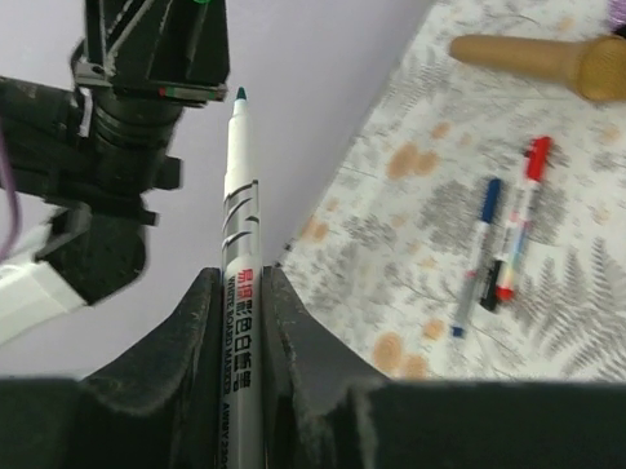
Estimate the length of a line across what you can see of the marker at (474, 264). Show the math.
Actual size ≈ 14.0 cm
Opposite edges: (458, 336), (494, 178)
Apparent size = √((494 - 458)² + (336 - 178)²) = 162 px
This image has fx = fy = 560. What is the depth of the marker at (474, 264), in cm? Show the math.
Depth = focal length × actual size / apparent size = 560 × 14.0 / 162 = 48.4 cm
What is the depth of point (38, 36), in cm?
67.1
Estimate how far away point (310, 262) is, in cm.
70.0
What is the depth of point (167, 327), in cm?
10.3
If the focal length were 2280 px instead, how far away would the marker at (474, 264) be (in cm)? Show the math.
Depth = focal length × actual size / apparent size = 2280 × 14.0 / 162 = 197.0 cm
